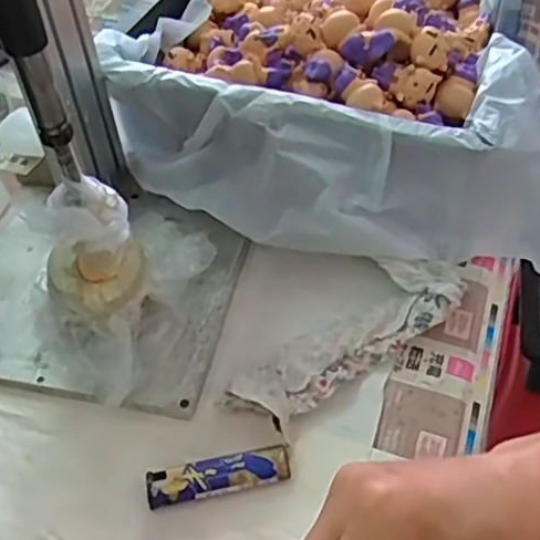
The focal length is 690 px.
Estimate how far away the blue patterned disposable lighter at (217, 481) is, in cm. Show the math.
Edges: (146, 492), (289, 460)
Actual size ≈ 8.3 cm
Size in pixels = √((289 - 146)² + (492 - 460)²) = 147 px
Distance from the camera = focal length · actual size / size in pixels = 690 · 8.3 / 147 = 39.0 cm
